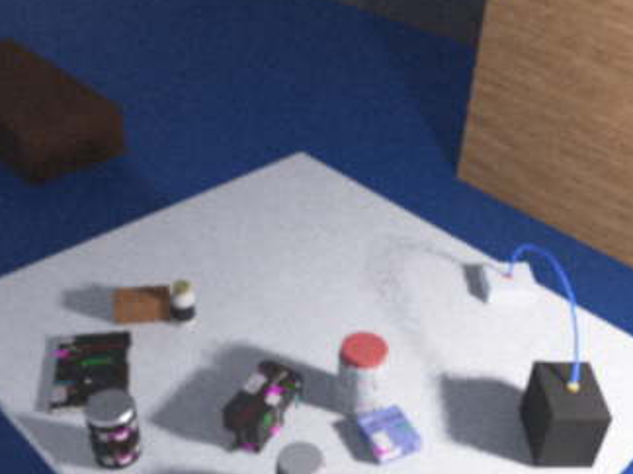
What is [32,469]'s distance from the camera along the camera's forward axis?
194.6 centimetres

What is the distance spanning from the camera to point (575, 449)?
118.9 cm

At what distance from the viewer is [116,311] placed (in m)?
1.448

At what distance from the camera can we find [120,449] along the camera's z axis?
45.92 inches

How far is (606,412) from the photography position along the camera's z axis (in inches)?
45.49

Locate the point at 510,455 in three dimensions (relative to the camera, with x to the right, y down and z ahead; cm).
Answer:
(31.8, 35.8, 123.9)

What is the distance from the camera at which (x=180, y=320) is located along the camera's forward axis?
1455 mm

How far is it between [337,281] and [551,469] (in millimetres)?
584

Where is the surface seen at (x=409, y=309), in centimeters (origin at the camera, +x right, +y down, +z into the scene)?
(18.5, 14.4, 153.6)

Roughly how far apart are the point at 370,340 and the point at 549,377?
0.295 m

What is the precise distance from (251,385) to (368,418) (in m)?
0.199

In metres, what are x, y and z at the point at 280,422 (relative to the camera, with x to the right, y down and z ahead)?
(-0.059, 0.305, 1.263)

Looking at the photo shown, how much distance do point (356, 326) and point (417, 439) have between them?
31.7 cm

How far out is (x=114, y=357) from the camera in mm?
1378

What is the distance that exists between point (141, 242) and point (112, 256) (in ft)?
0.239

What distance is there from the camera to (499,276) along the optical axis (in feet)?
5.173

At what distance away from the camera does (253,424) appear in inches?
46.83
